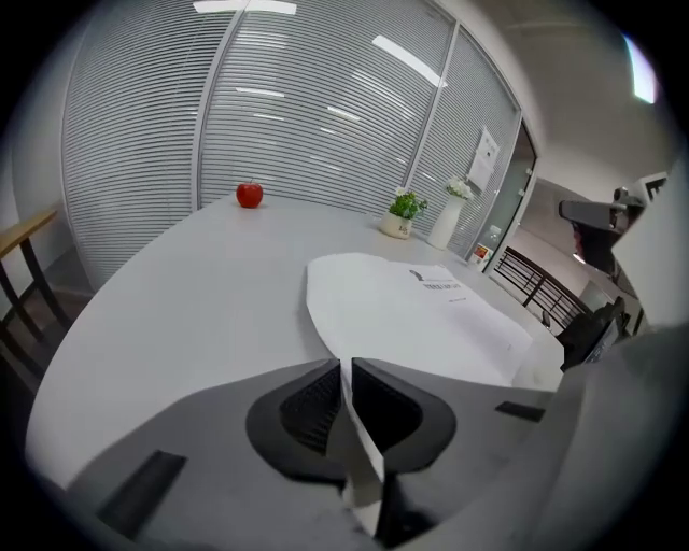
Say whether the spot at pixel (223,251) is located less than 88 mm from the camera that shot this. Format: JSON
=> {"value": false}
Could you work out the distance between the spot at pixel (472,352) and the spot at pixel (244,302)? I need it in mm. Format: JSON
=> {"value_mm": 264}
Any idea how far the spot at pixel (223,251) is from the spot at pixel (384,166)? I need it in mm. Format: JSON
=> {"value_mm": 930}
